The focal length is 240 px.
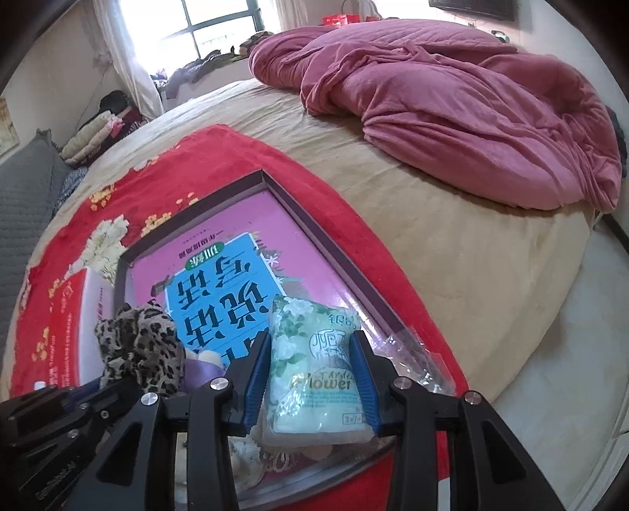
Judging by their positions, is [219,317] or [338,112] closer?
[219,317]

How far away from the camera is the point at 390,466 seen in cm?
11.7

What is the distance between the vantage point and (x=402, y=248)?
0.215 metres

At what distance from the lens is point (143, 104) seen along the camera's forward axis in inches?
54.80

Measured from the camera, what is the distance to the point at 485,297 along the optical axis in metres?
0.176

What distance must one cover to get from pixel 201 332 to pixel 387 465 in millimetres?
183

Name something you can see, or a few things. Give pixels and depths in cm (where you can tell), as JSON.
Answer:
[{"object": "pale green tissue pack", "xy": [314, 365], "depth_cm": 9.8}, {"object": "crinkled clear wrapper", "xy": [409, 353]}, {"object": "scrunchie", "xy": [137, 346], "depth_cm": 11.0}]

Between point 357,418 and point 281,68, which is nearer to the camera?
point 357,418

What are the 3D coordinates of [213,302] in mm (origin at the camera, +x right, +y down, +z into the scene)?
(-91, 26, 209)

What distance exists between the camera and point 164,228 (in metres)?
0.258

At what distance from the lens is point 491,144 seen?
19.9 centimetres

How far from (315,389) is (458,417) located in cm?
5.7

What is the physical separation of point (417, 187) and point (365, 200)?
73mm

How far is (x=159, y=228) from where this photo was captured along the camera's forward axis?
0.834 ft

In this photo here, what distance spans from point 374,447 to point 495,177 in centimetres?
29.4

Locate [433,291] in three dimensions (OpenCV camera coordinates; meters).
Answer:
(0.103, 0.014, 0.187)

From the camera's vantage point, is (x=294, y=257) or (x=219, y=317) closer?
(x=219, y=317)

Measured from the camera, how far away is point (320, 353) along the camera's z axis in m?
0.103
